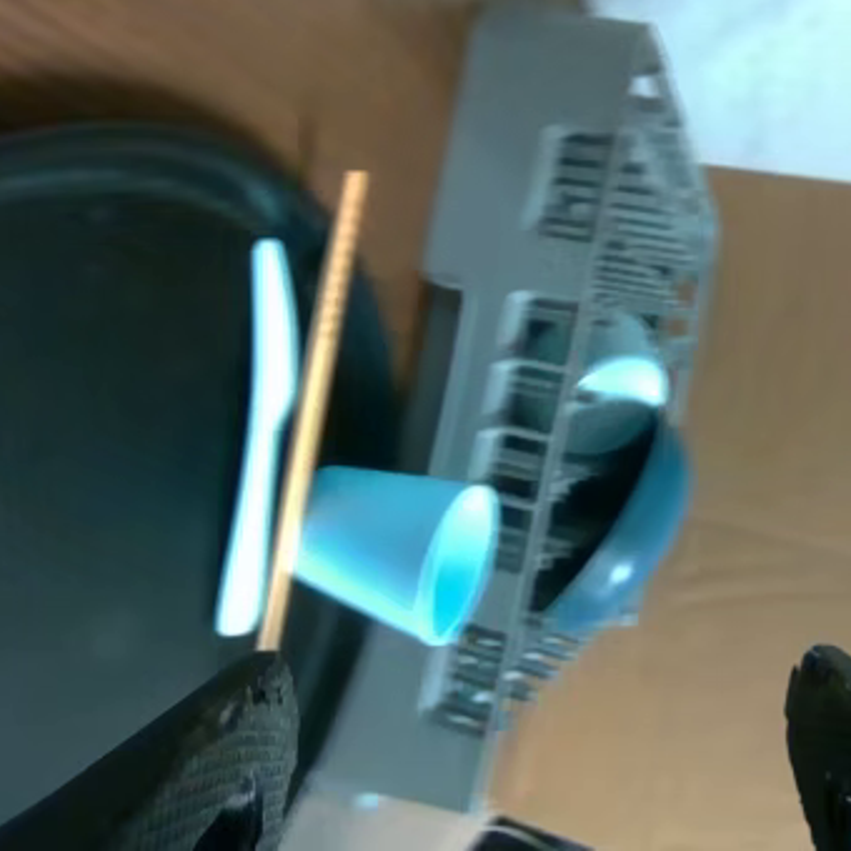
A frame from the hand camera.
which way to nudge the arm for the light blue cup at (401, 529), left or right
left

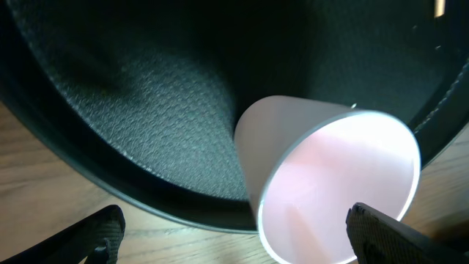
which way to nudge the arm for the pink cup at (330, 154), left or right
right

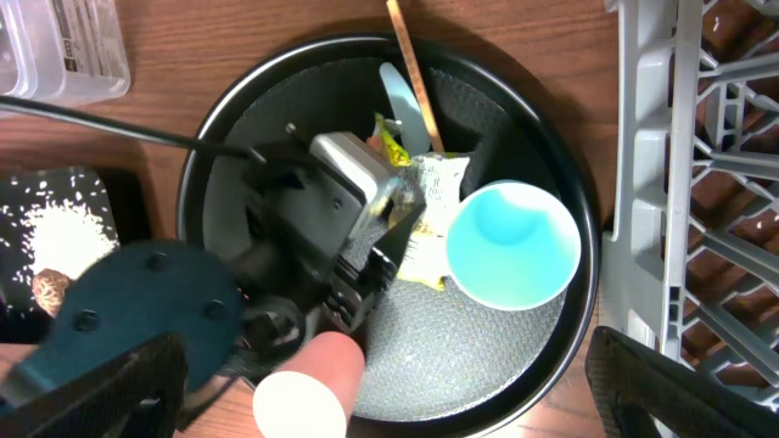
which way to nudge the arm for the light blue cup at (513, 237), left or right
right

